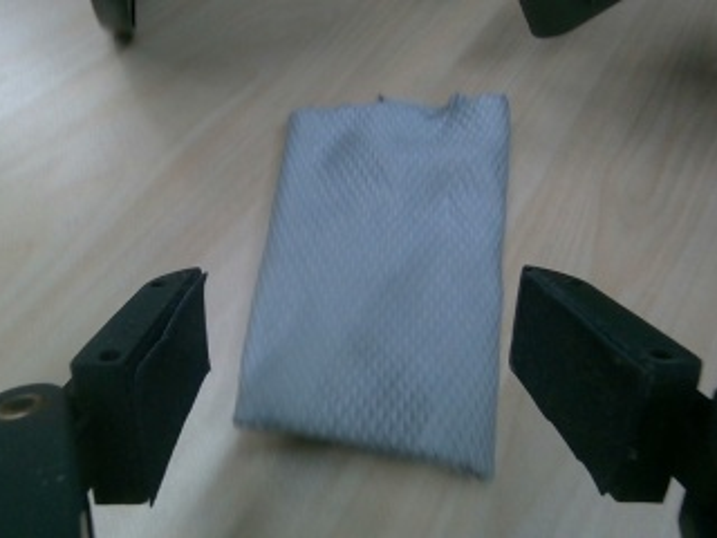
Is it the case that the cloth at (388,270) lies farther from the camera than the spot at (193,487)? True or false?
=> True
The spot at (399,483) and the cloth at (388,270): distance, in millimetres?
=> Around 67 mm, point to point.
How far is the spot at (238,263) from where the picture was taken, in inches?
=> Looks like 6.4 in.
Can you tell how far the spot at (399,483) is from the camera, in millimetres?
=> Its depth is about 135 mm.
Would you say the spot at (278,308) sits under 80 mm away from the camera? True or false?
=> False
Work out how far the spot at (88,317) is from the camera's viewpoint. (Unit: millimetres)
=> The spot at (88,317) sits about 144 mm away.
